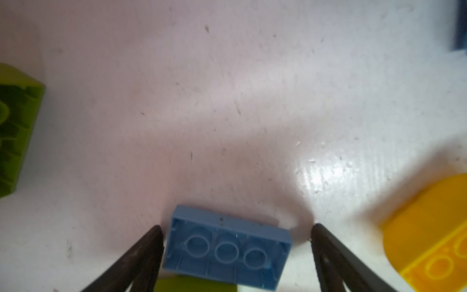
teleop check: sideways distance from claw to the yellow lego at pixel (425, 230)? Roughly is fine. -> Right 9 centimetres
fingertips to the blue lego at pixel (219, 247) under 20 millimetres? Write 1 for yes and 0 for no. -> 1
